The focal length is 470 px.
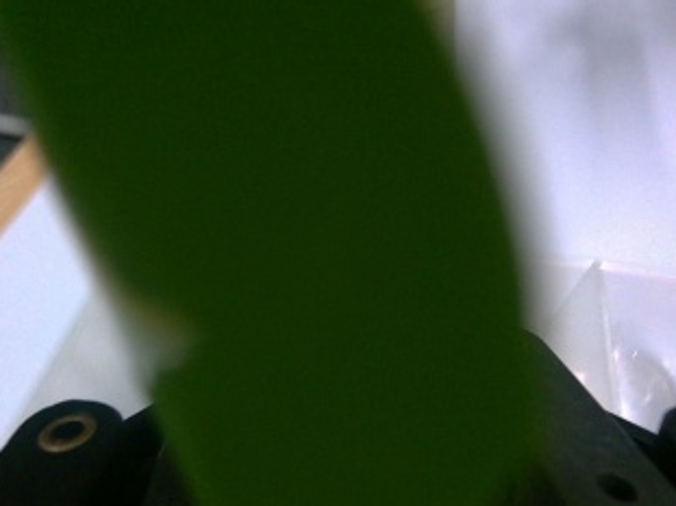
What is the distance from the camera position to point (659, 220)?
0.275m

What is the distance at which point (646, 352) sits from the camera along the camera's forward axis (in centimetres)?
22.8

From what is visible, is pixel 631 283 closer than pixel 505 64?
Yes

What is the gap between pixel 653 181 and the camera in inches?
11.54

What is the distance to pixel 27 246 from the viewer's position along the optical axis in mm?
289

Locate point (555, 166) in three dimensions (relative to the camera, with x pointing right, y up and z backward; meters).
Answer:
(0.135, 0.054, -0.306)

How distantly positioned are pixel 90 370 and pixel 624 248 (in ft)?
0.954

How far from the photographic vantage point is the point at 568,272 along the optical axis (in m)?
0.256

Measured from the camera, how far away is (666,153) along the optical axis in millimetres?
307

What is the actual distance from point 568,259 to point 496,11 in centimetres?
27.2

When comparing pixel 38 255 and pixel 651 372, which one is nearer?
pixel 651 372

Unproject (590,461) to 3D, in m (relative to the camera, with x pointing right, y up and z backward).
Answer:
(0.022, -0.019, -0.044)

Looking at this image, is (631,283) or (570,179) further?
(570,179)

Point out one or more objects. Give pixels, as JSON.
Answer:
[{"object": "green pouch", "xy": [298, 242]}]

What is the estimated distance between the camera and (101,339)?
24.5cm

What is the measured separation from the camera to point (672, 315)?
9.41 inches

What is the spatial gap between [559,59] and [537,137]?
0.322ft

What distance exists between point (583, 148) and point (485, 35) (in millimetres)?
150
